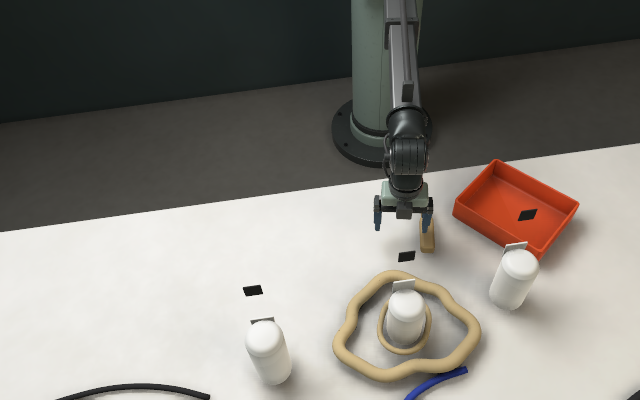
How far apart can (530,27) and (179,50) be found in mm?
1801

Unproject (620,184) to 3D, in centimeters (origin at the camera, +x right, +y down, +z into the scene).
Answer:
(74.1, -3.8, 123.7)

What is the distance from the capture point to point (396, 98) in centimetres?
102.4

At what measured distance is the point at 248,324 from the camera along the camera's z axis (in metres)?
1.066

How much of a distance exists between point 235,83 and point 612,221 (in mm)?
1975

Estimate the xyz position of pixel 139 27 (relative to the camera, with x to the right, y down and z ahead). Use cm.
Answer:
(-84.1, -80.4, 233.7)

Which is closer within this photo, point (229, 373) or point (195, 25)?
point (229, 373)

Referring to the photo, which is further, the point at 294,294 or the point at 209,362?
the point at 294,294

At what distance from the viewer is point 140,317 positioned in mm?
1093

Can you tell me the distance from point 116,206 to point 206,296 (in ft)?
4.326

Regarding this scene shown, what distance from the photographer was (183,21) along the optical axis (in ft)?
7.685

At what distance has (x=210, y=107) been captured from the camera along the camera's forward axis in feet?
8.621

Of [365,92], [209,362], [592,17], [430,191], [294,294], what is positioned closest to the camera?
[209,362]

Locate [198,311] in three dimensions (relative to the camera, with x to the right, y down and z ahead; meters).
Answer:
(-0.265, 0.243, 1.093)

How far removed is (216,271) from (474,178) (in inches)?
26.80

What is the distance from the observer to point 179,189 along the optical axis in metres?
2.282

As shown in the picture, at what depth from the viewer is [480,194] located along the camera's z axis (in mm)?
1238

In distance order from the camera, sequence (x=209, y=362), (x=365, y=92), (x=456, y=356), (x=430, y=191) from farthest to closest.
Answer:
(x=365, y=92)
(x=430, y=191)
(x=209, y=362)
(x=456, y=356)

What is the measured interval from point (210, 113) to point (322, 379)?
6.202 feet

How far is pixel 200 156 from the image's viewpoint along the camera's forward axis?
240.6cm

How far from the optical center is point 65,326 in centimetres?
109.1

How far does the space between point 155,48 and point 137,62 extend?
127 millimetres
